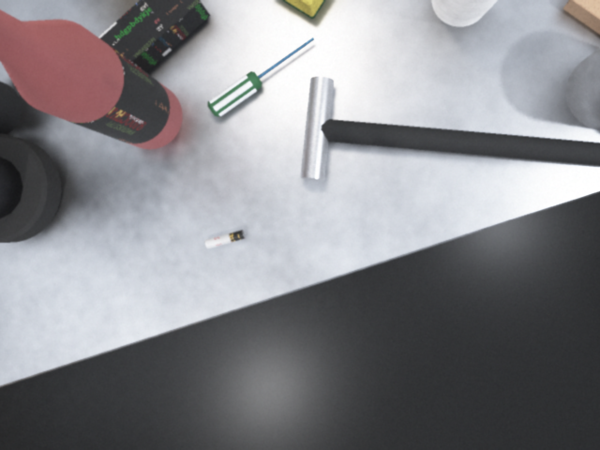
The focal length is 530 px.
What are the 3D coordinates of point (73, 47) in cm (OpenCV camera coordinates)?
(-17.0, -13.3, 41.1)

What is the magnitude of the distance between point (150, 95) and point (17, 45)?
6.49 inches

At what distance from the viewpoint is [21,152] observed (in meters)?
0.60

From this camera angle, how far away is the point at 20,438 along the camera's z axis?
131.2cm

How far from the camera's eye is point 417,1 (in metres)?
0.59

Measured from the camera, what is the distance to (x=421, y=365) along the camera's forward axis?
120.3 centimetres

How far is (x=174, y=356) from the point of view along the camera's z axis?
50.02 inches

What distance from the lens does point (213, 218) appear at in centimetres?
61.3

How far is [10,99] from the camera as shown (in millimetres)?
623

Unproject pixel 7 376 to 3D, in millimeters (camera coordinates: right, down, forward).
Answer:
(-339, 176, 640)

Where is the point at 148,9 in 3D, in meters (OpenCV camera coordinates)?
(-0.162, -0.231, 0.584)

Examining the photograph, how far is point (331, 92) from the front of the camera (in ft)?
1.90

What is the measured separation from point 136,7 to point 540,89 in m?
0.45

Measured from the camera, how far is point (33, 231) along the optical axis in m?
0.62

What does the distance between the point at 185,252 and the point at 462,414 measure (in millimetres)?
859
